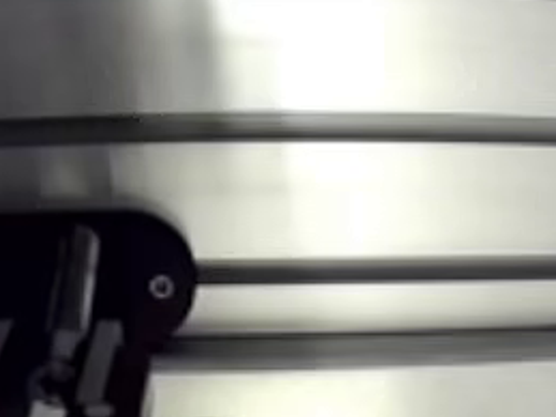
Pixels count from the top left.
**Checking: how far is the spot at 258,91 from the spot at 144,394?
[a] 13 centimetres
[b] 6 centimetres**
[a] 13 centimetres

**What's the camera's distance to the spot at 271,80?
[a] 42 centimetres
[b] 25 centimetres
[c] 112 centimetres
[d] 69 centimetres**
[b] 25 centimetres

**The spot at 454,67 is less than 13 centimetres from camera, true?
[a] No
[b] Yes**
[a] No

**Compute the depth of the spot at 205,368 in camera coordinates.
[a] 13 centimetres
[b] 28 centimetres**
[b] 28 centimetres

